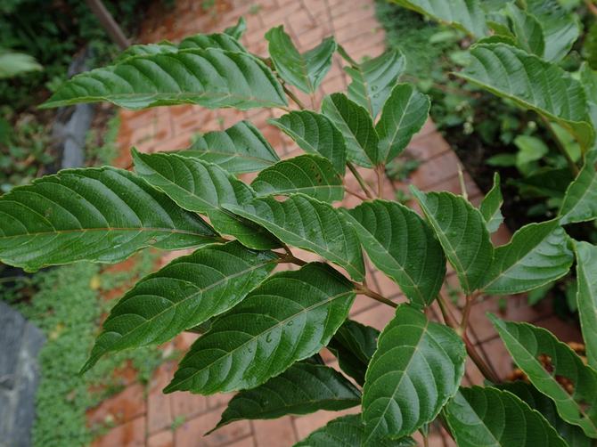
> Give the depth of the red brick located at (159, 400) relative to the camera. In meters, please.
1.88
